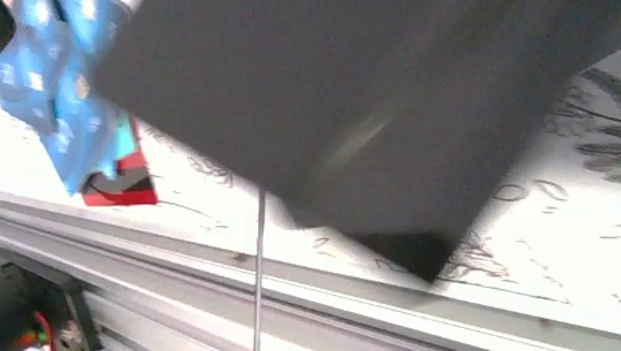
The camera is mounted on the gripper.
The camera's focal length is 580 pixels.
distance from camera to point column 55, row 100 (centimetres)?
~27.2 centimetres
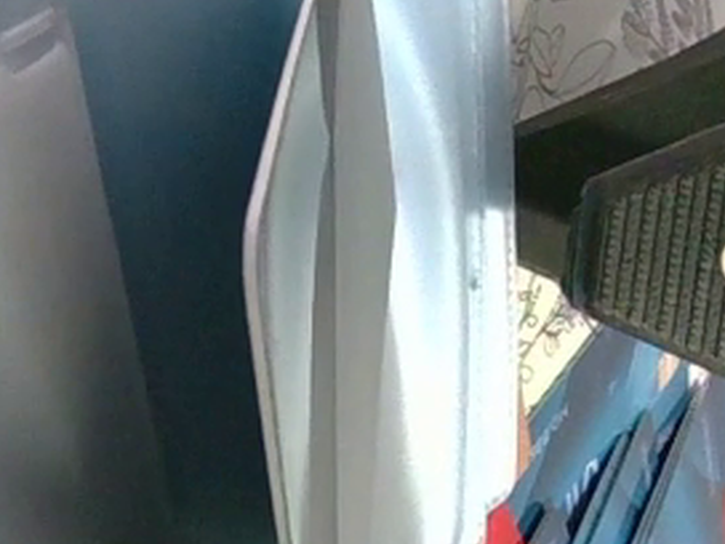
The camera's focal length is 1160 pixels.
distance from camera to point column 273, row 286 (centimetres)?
~9.9 centimetres
